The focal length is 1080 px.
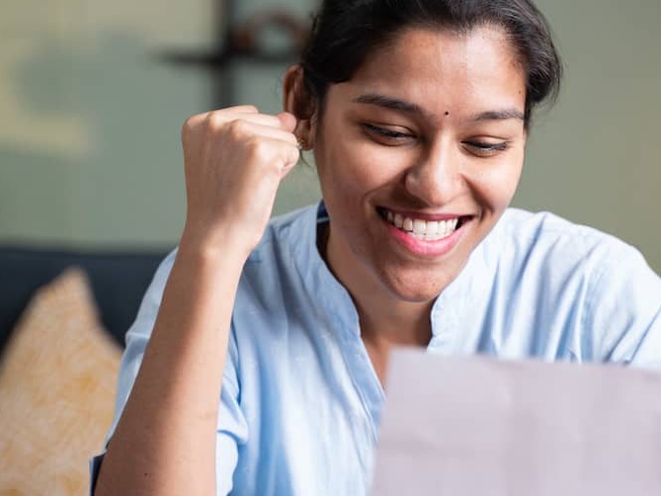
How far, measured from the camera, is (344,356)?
3.93 feet

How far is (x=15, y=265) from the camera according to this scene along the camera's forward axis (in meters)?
2.18

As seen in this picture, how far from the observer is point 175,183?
9.26 ft

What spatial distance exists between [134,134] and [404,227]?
1.85m

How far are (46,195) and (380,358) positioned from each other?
184cm

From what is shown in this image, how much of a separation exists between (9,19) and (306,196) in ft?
3.07

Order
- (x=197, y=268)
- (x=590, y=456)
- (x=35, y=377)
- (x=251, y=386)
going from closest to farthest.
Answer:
(x=590, y=456) < (x=197, y=268) < (x=251, y=386) < (x=35, y=377)

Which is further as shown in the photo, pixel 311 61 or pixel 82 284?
pixel 82 284

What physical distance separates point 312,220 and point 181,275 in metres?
0.29

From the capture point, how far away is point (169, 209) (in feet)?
9.28

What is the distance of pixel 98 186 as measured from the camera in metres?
2.84

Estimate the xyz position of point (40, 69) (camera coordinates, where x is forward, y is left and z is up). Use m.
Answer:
(2.82, 0.75, 0.46)

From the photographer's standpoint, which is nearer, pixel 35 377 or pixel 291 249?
pixel 291 249

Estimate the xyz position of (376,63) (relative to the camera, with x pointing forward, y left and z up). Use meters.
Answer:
(1.05, -0.04, 0.18)

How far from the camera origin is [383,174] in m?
1.05

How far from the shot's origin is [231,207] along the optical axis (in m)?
1.02

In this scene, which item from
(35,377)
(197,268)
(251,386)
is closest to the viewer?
(197,268)

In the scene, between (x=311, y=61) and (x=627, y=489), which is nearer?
(x=627, y=489)

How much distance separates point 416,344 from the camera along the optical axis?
1.23 meters

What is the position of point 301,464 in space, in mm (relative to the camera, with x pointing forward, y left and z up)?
(1149, 30, -230)

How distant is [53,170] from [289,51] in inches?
27.2

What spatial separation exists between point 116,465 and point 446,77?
0.47 metres

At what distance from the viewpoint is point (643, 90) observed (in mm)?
2682
